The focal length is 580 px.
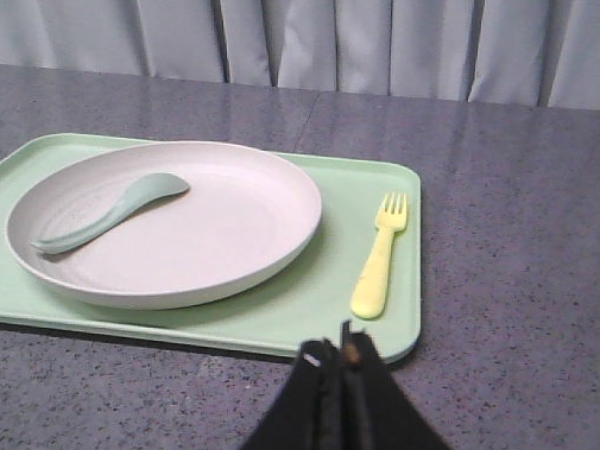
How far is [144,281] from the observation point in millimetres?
404

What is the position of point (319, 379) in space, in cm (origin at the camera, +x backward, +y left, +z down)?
(-9.4, -0.3, 2.5)

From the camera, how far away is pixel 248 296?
393 millimetres

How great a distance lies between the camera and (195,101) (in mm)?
718

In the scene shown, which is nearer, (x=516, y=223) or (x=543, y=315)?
(x=543, y=315)

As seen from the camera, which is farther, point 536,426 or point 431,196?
point 431,196

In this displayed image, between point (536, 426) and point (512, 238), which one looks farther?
point (512, 238)

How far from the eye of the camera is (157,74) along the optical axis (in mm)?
804

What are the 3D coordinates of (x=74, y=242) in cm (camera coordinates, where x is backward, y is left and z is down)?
(-42.7, 16.0, 1.3)

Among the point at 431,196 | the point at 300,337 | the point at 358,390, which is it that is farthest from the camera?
the point at 431,196

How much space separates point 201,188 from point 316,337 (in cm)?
20.5

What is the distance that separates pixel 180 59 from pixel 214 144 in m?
0.307

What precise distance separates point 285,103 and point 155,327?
1.371ft

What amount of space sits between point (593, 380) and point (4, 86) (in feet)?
2.352

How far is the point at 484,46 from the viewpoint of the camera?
2.361 feet

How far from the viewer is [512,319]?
379 mm

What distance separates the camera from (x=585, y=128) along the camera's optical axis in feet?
2.199

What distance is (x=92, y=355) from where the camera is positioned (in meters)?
0.349

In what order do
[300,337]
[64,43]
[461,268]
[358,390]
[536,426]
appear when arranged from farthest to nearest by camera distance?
[64,43]
[461,268]
[300,337]
[536,426]
[358,390]

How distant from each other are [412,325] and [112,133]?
0.410 meters

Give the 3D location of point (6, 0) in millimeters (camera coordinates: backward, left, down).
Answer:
(-788, 382, -293)

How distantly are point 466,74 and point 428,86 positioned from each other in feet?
0.163

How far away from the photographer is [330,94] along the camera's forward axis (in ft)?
2.476
